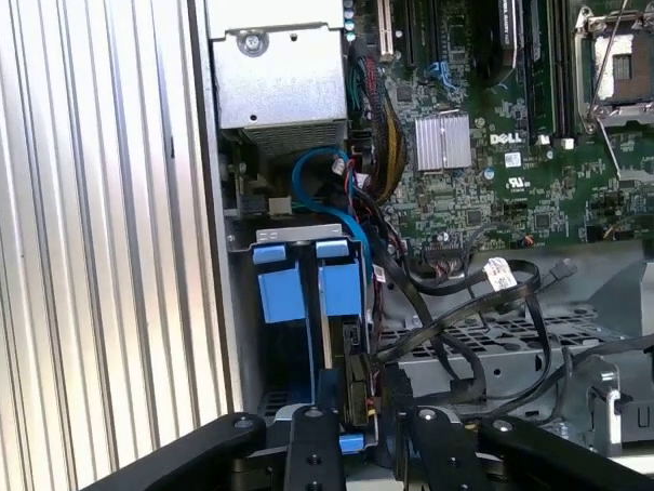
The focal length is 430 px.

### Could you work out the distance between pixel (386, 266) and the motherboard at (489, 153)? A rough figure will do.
16 cm

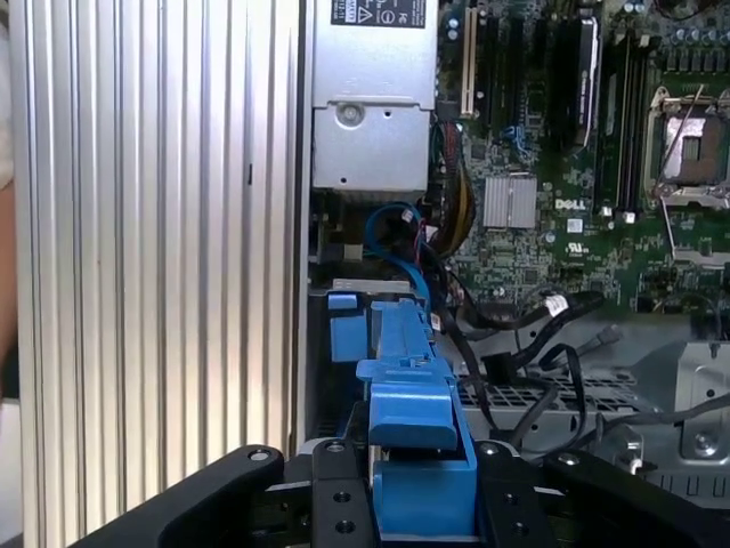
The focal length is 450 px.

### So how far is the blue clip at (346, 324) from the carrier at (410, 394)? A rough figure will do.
15 cm

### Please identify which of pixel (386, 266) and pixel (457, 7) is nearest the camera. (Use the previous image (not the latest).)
Pixel (386, 266)

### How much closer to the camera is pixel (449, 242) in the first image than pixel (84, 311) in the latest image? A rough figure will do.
7 cm

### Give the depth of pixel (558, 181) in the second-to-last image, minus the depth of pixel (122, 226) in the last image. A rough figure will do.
-6 cm

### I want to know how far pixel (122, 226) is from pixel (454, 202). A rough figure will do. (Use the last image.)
31 cm

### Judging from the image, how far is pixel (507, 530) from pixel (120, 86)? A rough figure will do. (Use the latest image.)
47 cm

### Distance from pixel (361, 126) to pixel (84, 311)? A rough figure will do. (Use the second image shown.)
34 cm

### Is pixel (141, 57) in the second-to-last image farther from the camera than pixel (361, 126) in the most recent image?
Yep

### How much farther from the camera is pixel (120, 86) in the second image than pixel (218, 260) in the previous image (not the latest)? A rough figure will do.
20 cm

